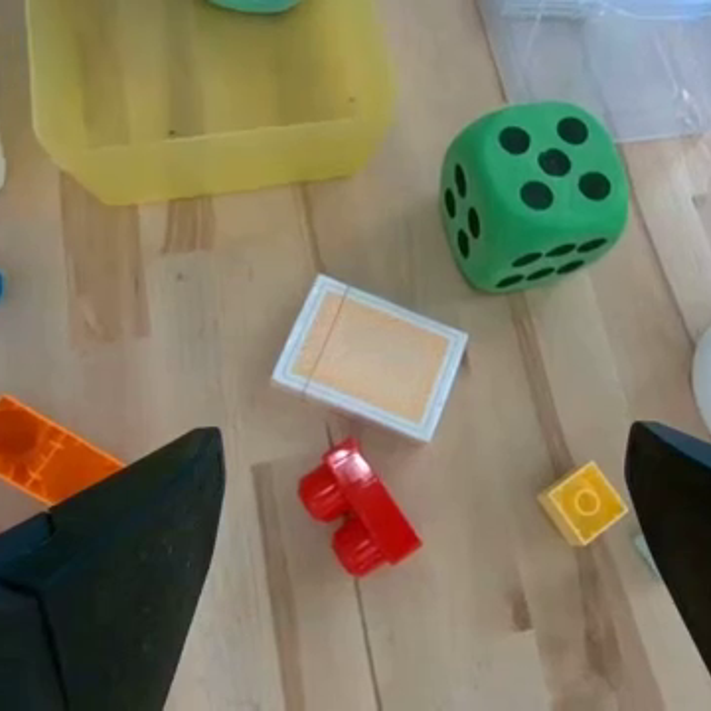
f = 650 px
**Question:** If the green die near (534,184) and the red block near (346,494) traded places in a tray, with the red block near (346,494) moving to where the green die near (534,184) is, which way in the image would the red block near (346,494) move, right or left?
**Answer:** right

**Question:** Suppose the green die near (534,184) gets towed away from the red block near (346,494). Which side of the green die near (534,184) is at the back, right or left?
**Answer:** left

